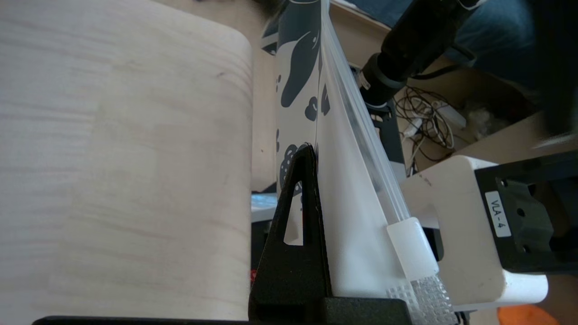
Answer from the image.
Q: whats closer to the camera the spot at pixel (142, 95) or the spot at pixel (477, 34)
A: The spot at pixel (142, 95), by the look of it.
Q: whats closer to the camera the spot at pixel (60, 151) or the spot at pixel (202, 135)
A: The spot at pixel (60, 151), by the look of it.
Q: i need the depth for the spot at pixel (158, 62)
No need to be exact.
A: Close to 0.26 m.
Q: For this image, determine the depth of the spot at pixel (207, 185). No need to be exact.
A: Around 0.24 m.
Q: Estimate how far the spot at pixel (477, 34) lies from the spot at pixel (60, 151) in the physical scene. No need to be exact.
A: Around 1.65 m, point to point.
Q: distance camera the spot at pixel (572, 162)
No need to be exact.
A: About 0.24 m.
